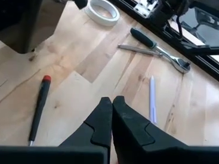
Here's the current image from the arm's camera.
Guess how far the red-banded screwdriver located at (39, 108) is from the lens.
about 290 millimetres

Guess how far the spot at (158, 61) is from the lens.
about 529 millimetres

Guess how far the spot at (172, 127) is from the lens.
about 411 millimetres

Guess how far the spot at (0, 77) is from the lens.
about 291 millimetres

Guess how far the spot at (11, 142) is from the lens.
about 250 millimetres

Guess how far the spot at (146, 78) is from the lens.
about 463 millimetres

